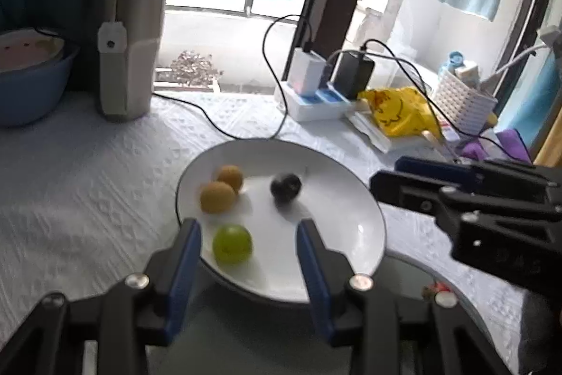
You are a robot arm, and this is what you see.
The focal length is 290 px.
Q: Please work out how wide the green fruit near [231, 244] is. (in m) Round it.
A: That'd be about 0.03m.
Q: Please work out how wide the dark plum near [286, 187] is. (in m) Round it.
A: That'd be about 0.03m.
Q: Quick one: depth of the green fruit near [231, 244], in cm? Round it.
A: Estimated at 19cm.
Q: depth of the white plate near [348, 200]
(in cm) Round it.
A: Approximately 27cm.
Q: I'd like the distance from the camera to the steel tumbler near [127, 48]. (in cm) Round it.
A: Close to 25cm.
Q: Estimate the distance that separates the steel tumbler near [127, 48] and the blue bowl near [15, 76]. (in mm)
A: Best guess: 117mm.
